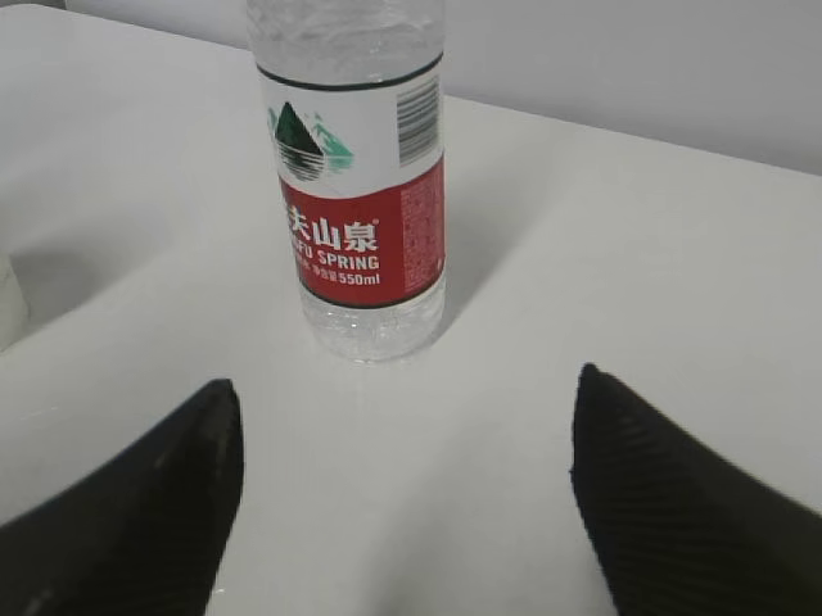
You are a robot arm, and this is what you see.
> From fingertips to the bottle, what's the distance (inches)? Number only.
5
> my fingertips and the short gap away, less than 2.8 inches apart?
No
